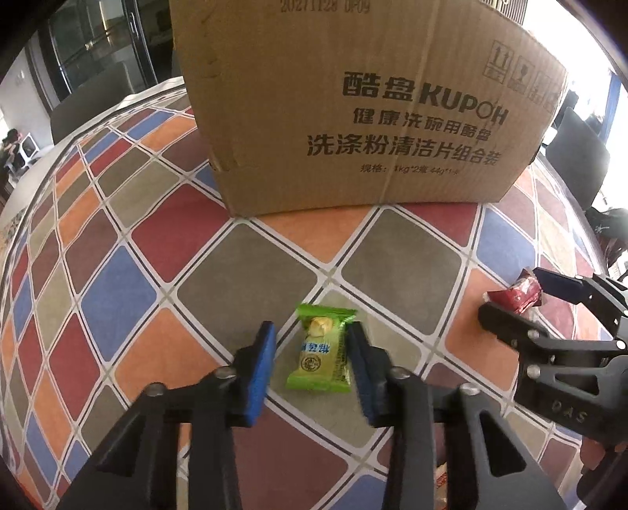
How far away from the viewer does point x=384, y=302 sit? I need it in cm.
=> 13.0 centimetres
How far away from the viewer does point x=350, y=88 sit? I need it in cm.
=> 7.9 centimetres
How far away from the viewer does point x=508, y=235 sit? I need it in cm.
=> 15.4 centimetres
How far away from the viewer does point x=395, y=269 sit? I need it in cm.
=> 14.0 centimetres
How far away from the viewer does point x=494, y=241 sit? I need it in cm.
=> 15.1 centimetres
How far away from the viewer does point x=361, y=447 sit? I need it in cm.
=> 9.5 centimetres
